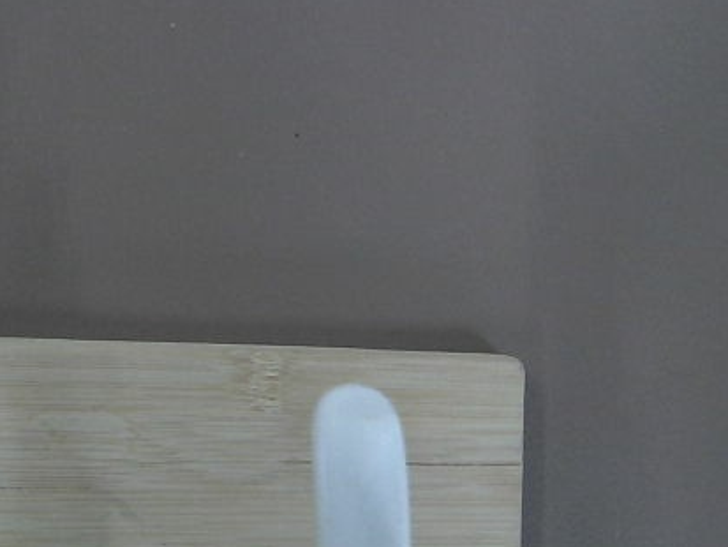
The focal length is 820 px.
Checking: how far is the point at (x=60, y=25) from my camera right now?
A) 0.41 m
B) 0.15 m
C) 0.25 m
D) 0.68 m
C
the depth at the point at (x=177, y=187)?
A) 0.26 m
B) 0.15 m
A
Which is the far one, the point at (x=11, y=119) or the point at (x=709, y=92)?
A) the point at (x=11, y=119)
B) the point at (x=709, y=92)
B
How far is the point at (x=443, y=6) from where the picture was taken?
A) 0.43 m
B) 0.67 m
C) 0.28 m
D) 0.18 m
C
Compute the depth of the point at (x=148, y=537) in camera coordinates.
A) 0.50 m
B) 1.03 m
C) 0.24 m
C
